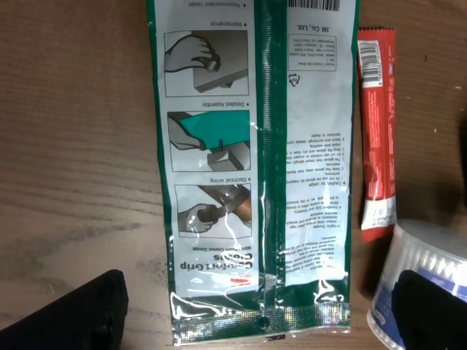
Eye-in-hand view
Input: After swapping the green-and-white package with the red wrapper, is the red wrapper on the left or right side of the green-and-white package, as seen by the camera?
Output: Left.
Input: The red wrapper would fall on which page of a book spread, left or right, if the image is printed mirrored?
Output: Left.
